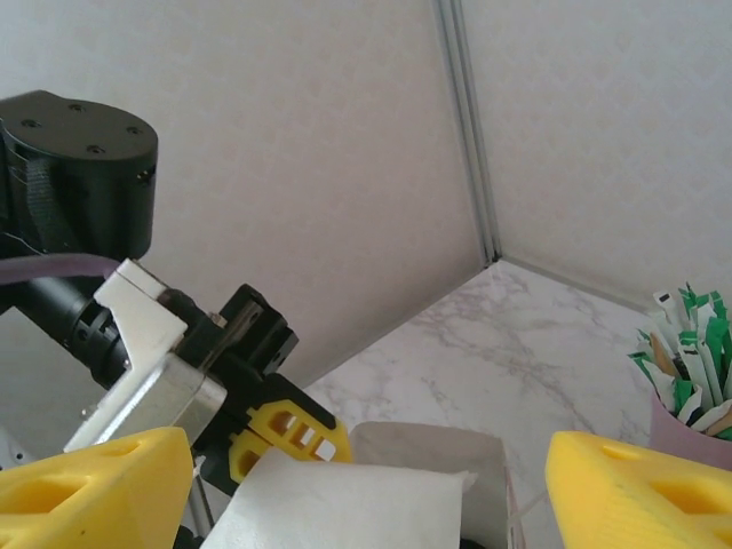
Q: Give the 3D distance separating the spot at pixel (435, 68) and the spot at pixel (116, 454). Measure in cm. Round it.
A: 85 cm
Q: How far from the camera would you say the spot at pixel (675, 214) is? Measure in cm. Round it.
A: 62 cm
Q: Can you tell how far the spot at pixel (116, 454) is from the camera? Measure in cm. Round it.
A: 8 cm
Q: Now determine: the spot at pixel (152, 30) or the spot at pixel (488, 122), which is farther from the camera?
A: the spot at pixel (488, 122)
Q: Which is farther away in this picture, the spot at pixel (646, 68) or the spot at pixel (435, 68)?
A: the spot at pixel (435, 68)
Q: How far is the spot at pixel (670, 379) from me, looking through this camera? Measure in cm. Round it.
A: 37 cm
